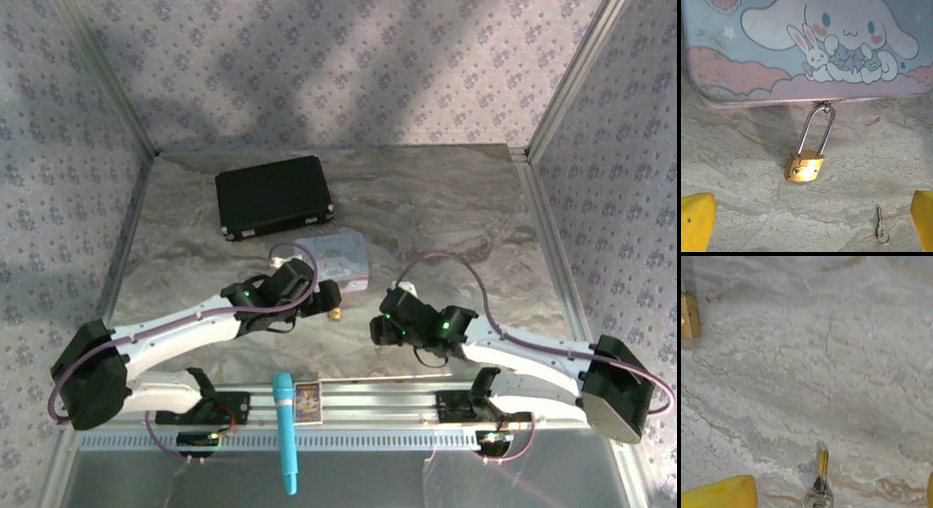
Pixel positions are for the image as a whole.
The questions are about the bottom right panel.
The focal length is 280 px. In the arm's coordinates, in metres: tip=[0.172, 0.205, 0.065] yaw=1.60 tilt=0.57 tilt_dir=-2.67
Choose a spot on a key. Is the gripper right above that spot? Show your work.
Key: pixel (819, 486)
Where the gripper would land: (868, 458)
Gap right in the image ≈ -0.026 m
Gap up in the image ≈ -0.015 m
Image right, in the arm's axes = (cos(yaw), sin(yaw)) = (cos(1.60), sin(1.60)) = (-0.029, 1.000)
Image up, in the arm's axes = (-sin(yaw), cos(yaw)) = (-1.000, -0.029)
Move = gap right × image right + gap up × image up = -0.026 × (-0.029, 1.000) + (-0.015) × (-1.000, -0.029) = (0.016, -0.026) m
Target = tip + move = (0.172, 0.205) + (0.016, -0.026) = (0.188, 0.179) m
Length of the move = √(0.016² + (-0.026)²) = 0.031 m
Lined up (within 0.02 m)? 0.031 ≥ 0.02, so no
